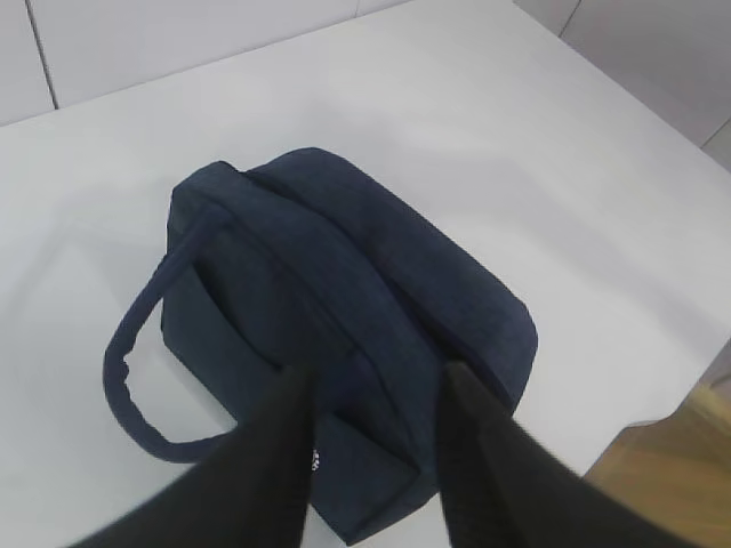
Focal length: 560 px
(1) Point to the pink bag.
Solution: No pink bag in this image.
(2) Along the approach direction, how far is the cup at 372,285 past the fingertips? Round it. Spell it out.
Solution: Not in this picture.
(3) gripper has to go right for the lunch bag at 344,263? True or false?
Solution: False.
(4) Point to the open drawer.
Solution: No open drawer visible.
